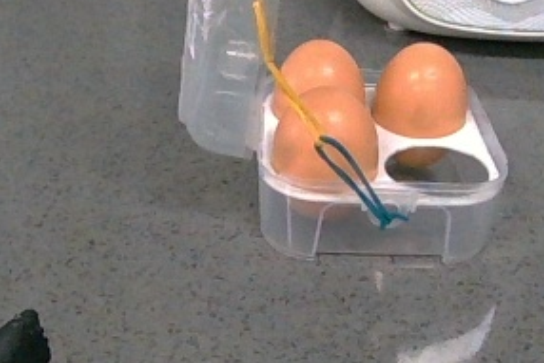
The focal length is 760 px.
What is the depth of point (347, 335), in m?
0.275
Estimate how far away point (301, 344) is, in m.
0.270
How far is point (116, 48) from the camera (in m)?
0.485
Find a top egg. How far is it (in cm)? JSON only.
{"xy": [423, 84], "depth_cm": 32.8}
